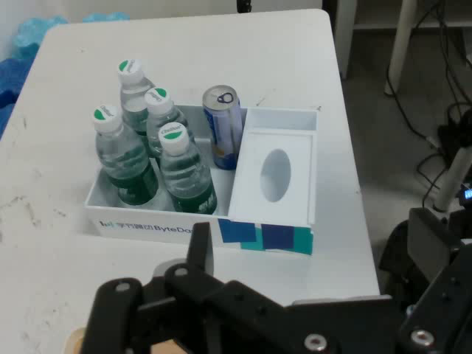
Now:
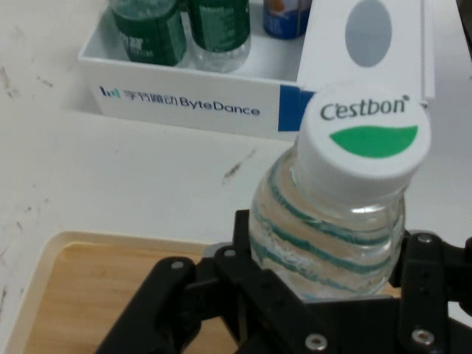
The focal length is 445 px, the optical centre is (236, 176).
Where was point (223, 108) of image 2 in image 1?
[183, 230]
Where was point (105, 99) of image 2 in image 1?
[103, 228]
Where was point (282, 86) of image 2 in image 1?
[218, 219]
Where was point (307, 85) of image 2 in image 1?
[235, 217]
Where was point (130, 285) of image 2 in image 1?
out of view
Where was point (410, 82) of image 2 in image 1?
[300, 212]
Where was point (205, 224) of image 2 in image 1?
hidden
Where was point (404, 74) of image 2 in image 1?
[297, 206]
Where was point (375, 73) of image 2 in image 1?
[278, 206]
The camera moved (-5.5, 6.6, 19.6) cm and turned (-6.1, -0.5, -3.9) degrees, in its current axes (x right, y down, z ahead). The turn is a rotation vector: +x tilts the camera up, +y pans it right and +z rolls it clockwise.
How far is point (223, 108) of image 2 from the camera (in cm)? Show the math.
Same point in image 1: (183, 230)
Lens distortion: small
Corrected for the turn = (183, 230) rotated by (6.1, 0.5, 3.9) degrees = (185, 179)
Disparity in y = 179 - 108 = 71 px
Pixels from centre = 179 - 176 = 3 px
Depth = (focal length × move down - pixels from centre × move ahead) / disparity = (445 × 6.6 - 3 × 19.6) / 71 = (2937 - 58.8) / 71 = 2878.2 / 71 = 40.5 cm
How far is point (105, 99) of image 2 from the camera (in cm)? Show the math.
Same point in image 1: (103, 228)
Lens distortion: small
Corrected for the turn = (103, 228) rotated by (6.1, 0.5, 3.9) degrees = (106, 171)
Disparity in y = 171 - 99 = 72 px
Pixels from centre = 171 - 176 = -5 px
Depth = (focal length × move down - pixels from centre × move ahead) / disparity = (445 × 6.6 - (-5) × 19.6) / 72 = (2937 - (-98)) / 72 = 3035 / 72 = 42.2 cm
